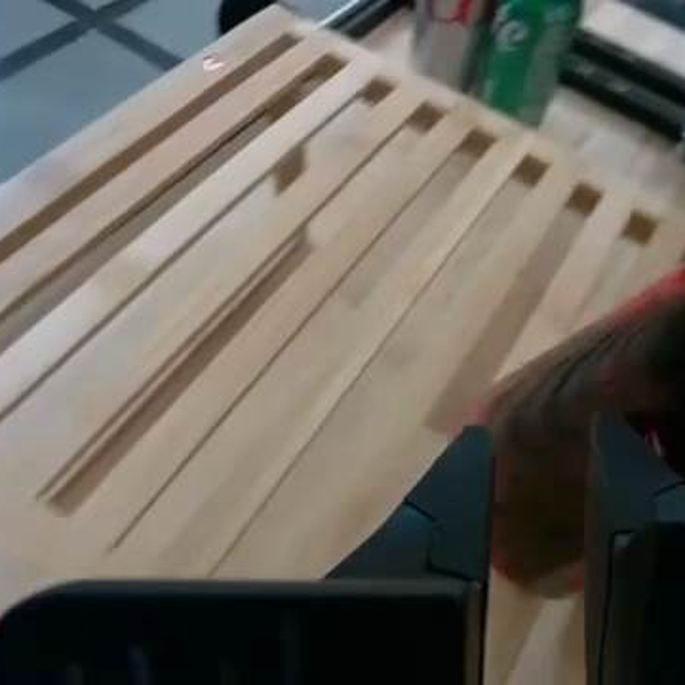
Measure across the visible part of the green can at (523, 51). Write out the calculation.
Real span ≈ 6.2 cm
Opposite edges: (487, 39), (561, 64)
Span in pixels = √((561 − 487)² + (64 − 39)²) = 78 px
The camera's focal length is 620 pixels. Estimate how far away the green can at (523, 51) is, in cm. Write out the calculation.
Depth = focal length × real span / span in pixels = 620 × 6.2 / 78 = 49.3 cm
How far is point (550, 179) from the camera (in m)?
0.28
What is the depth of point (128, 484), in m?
0.18
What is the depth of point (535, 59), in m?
0.48
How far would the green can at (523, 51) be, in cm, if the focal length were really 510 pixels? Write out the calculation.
Depth = focal length × real span / span in pixels = 510 × 6.2 / 78 = 40.5 cm
